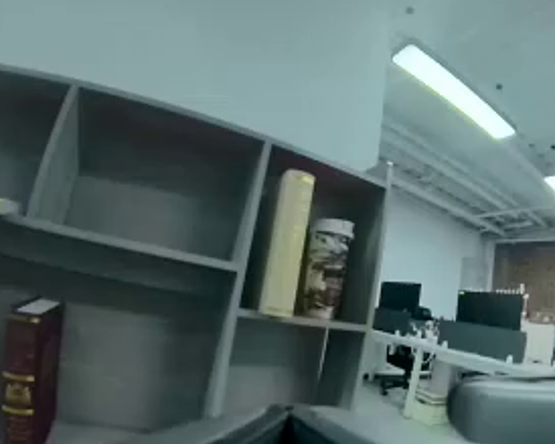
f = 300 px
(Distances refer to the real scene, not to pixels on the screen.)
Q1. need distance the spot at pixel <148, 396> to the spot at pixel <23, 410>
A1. roughly 23.4 cm

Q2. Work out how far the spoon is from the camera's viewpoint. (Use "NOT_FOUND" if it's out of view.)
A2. NOT_FOUND

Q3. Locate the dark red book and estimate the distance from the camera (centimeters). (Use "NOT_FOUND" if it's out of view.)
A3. <29, 382>, 29.8 cm

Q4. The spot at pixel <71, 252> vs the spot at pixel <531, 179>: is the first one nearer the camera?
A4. yes

